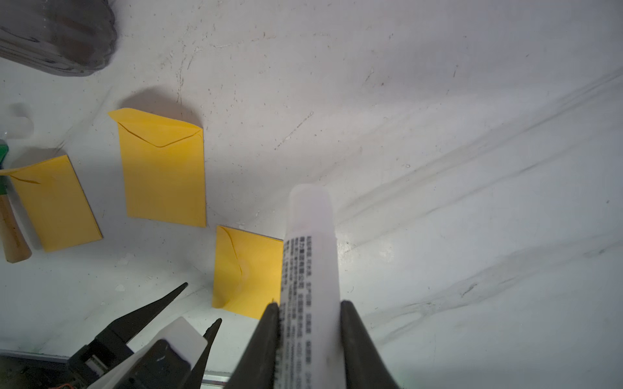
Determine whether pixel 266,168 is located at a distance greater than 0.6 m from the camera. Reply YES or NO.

NO

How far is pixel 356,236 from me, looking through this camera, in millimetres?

about 242 mm

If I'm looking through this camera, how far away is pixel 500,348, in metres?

about 0.244 m

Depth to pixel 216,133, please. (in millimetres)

about 242 mm

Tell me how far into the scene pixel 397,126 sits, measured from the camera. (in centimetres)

about 21.2 cm

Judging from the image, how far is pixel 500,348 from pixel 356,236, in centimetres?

about 19.9 cm

